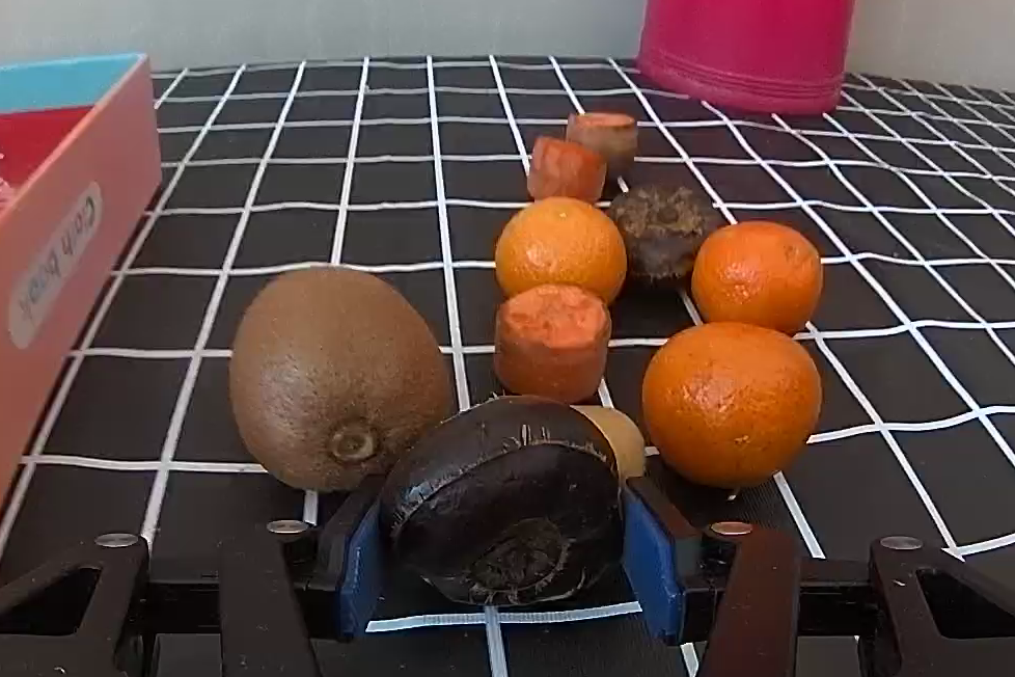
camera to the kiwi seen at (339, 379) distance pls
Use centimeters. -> 15.5 centimeters
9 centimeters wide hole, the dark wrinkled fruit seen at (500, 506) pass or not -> yes
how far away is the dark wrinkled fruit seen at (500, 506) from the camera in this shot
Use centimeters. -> 12.2 centimeters
